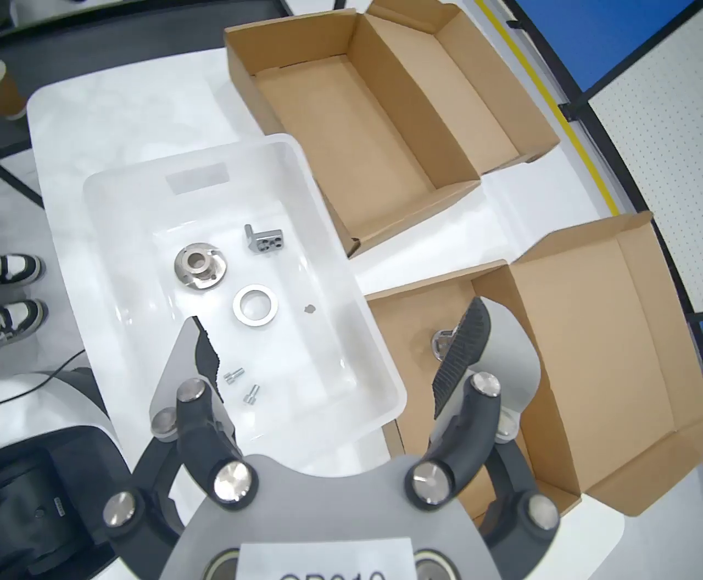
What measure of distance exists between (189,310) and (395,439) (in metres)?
0.268

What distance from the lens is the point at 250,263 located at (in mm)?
325

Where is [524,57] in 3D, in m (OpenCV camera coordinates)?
(1.054, -1.359, 1.410)

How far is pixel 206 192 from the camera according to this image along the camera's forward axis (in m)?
0.297

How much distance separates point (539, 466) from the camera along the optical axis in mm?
349

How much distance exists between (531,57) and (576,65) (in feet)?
0.858

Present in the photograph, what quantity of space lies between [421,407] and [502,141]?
456mm

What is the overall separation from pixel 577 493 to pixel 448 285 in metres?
0.301

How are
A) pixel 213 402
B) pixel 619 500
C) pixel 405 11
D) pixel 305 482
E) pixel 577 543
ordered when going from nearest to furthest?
pixel 305 482 < pixel 213 402 < pixel 619 500 < pixel 577 543 < pixel 405 11

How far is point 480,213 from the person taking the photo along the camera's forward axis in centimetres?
43.7

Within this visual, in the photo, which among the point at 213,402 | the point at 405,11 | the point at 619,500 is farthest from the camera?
the point at 405,11

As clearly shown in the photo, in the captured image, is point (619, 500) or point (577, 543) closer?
point (619, 500)

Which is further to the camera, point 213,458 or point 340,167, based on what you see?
point 340,167

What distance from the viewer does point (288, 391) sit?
1.007 feet

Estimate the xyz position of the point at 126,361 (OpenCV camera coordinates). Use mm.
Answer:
(-234, 77, 273)

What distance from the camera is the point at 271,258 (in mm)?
333

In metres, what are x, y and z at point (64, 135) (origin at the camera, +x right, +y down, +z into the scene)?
(-0.363, -0.198, 0.305)

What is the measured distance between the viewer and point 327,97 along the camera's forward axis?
40.8cm

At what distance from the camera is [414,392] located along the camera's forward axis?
33.9 cm

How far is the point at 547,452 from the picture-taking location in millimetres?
337

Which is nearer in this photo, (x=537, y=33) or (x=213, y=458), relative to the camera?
(x=213, y=458)

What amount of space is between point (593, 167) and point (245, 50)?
1838 millimetres

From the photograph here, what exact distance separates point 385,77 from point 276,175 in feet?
0.877
